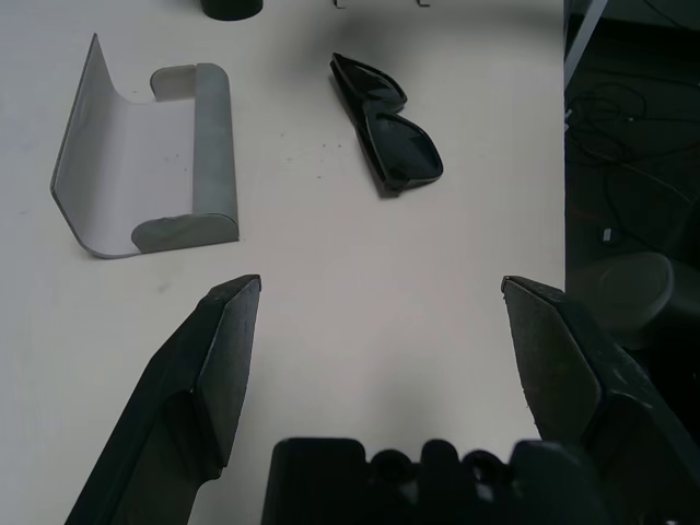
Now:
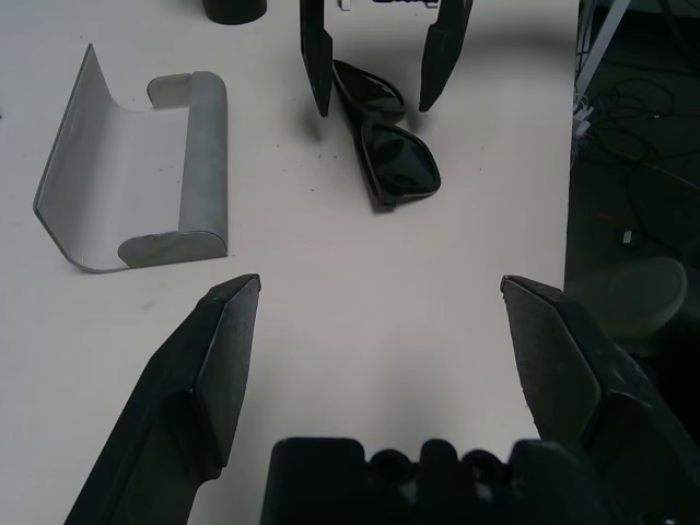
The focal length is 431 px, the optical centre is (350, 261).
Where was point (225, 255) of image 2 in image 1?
[237, 239]
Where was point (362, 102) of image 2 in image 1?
[364, 91]
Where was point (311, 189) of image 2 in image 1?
[317, 176]
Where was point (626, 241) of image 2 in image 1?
[606, 238]
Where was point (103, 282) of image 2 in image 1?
[115, 267]
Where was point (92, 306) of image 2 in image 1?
[106, 290]
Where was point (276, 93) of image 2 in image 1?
[277, 86]
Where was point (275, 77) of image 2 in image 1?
[275, 70]
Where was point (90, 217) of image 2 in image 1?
[100, 203]
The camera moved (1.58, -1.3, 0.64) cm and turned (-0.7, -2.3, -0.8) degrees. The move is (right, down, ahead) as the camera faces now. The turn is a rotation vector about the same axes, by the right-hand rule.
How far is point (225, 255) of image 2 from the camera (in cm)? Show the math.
Same point in image 1: (237, 239)
Lens distortion: small
Corrected for the turn = (237, 239) rotated by (0.7, 2.3, 0.8) degrees = (256, 233)
Disparity in x = 256 - 225 = 31 px
Pixels from centre = 256 - 350 = -94 px
Depth = (focal length · move right - pixels from centre · move ahead) / disparity = (431 · 1.58 - (-94) · 0.64) / 31 = (680.98 - (-60.16)) / 31 = 741.14 / 31 = 23.9 cm
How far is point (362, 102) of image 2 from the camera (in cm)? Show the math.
Same point in image 1: (364, 91)
Lens distortion: small
Corrected for the turn = (364, 91) rotated by (0.7, 2.3, 0.8) degrees = (384, 85)
Disparity in x = 384 - 362 = 22 px
Pixels from centre = 384 - 350 = 34 px
Depth = (focal length · move right - pixels from centre · move ahead) / disparity = (431 · 1.58 - 34 · 0.64) / 22 = (680.98 - 21.76) / 22 = 659.22 / 22 = 30.0 cm
